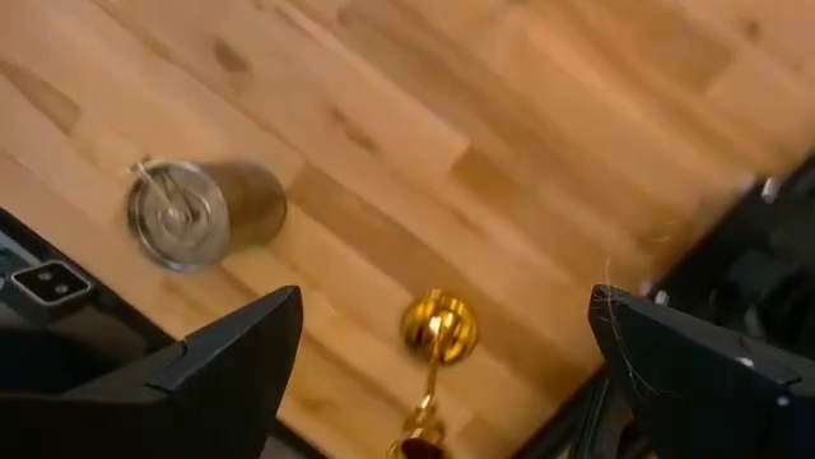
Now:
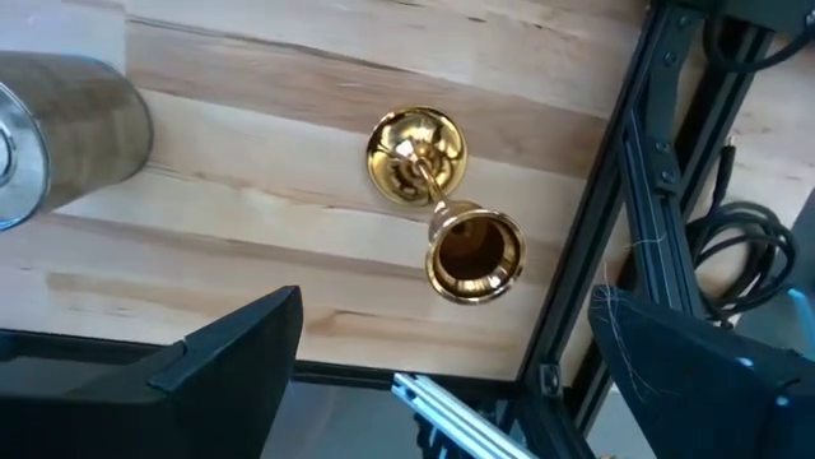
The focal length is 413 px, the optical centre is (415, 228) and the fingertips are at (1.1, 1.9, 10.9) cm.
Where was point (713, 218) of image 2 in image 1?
out of view
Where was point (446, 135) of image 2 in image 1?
[465, 327]
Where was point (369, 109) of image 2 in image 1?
[423, 281]
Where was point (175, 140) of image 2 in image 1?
[290, 238]
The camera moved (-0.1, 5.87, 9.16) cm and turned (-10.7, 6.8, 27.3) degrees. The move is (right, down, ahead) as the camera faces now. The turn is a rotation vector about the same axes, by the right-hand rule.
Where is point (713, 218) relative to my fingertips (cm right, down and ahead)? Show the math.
Match in image 1: out of view, so can't triangulate
Estimated depth ≈ 28.8 cm
Right of the camera ≈ 21.0 cm
Down from the camera ≈ -0.7 cm
Offset = (right, down, depth) − fingertips = (21.0, -0.7, 28.8) − (1.1, 1.9, 10.9) = (19.9, -2.6, 17.9) cm
Is that point where the fingertips would close? no
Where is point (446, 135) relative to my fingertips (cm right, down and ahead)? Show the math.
Match in image 1: (465, 327)
Lens distortion: small
Without the rotation = (465, 327) rotated by (10.7, -6.8, -27.3) degrees = (438, 229)
Parallax in y = 229 − 135 = 94 px
Pixels from centre = 229 − 228 = 1 px
Depth = (focal length × move down − pixels from centre × move ahead) ÷ parallax = (413 × 5.87 − 1 × 9.16) ÷ 94 = (2424.31 − 9.16) ÷ 94 = 2415.15 ÷ 94 = 25.7 cm
Right of the camera = (x − centre x) × depth ÷ focal length = (446 − 415) × 25.7 ÷ 413 = 1.9 cm
Down from the camera = (y − centre y) × depth ÷ focal length = (135 − 228) × 25.7 ÷ 413 = -5.8 cm
Offset = (right, down, depth) − fingertips = (1.9, -5.8, 25.7) − (1.1, 1.9, 10.9) = (0.8, -7.7, 14.8) cm
Is that point where the fingertips would close? no
